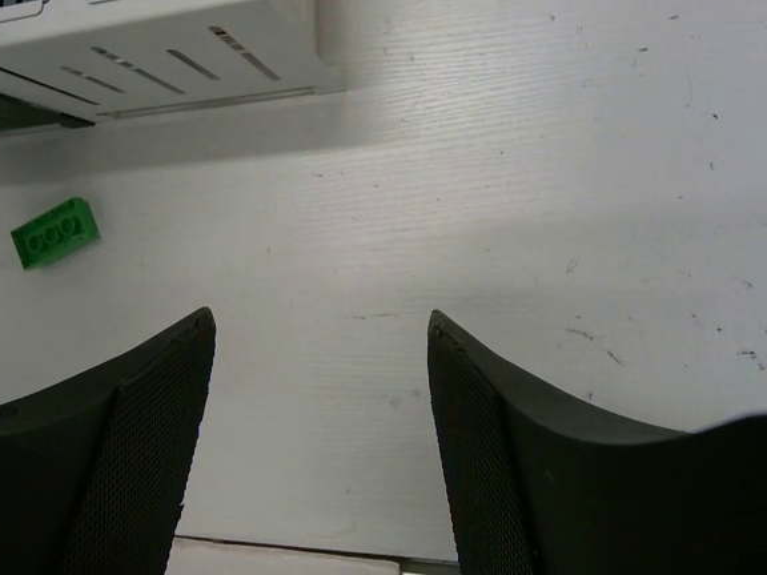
1. What's the lateral misalignment of the long green plastic brick at <64, 229> relative to the jaws? Tell me briefly.
0.197 m to the left, roughly.
2. If the end effector travels 0.086 m straight along where it's pointed, does it stop short of the long green plastic brick at <64, 229>?
Yes.
3. Still short of the white bin at <120, 39> after the jaws advance 0.3 m straight ahead?
No.
4. Lateral offset, tool tip to the white bin at <120, 39>? Tell me briefly.
Close to 0.096 m to the left.
